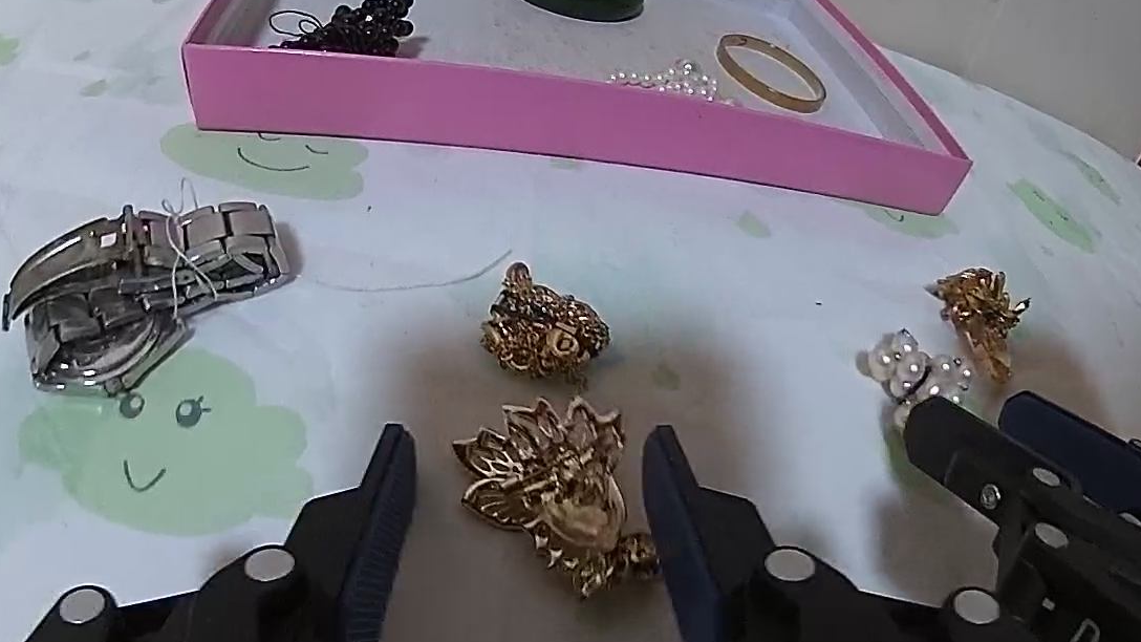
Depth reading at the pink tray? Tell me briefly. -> Maybe 7.1 in.
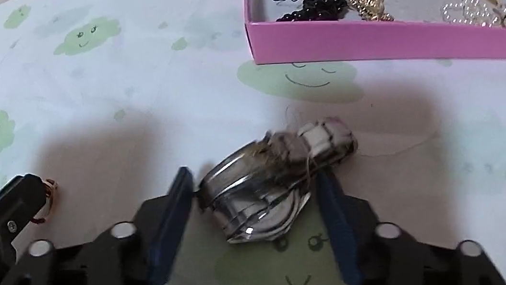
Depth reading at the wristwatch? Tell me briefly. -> Maybe 4.3 in.
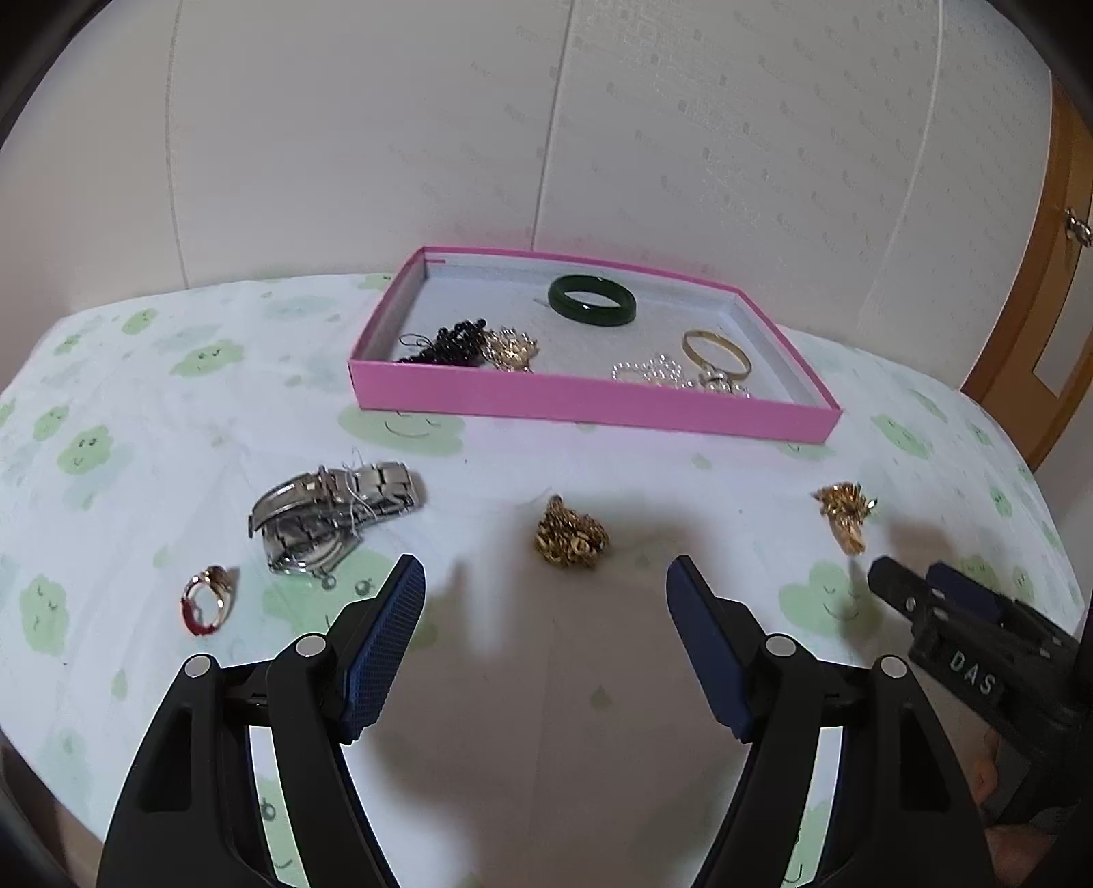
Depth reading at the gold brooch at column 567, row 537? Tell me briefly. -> Maybe 6.5 in.
